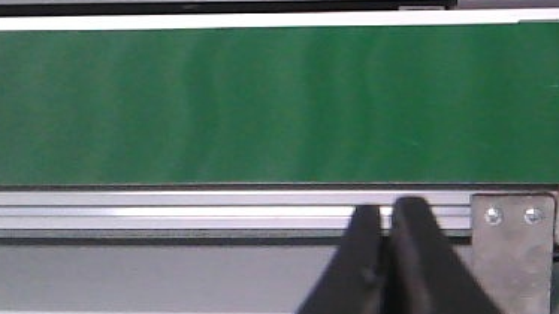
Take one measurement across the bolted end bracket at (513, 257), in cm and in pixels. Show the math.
True size: about 3.3 cm
Endpoints: (473, 257), (552, 257)
Size in the image = 552 - 473 = 79 px
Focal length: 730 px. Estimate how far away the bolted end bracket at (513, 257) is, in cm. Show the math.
Distance from the camera = focal length * true size / size in the image = 730 * 3.3 / 79 = 30.5 cm
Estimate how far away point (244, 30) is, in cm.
43.4
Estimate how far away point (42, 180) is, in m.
0.31
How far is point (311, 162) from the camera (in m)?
0.32
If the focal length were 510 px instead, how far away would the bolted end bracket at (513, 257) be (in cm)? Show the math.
Distance from the camera = focal length * true size / size in the image = 510 * 3.3 / 79 = 21.3 cm
